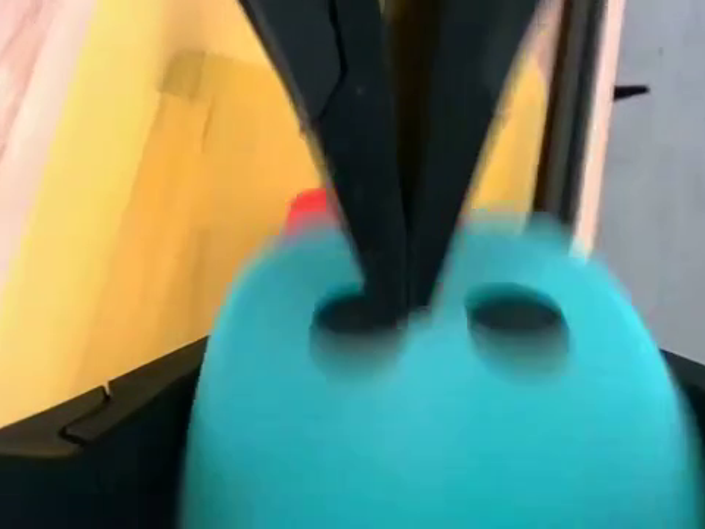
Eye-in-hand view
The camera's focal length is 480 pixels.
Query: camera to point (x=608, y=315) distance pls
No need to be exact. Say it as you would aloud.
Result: nine centimetres
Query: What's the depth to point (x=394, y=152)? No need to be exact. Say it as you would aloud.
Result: seven centimetres
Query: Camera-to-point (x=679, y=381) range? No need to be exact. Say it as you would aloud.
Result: eight centimetres
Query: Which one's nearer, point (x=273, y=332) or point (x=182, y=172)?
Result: point (x=273, y=332)
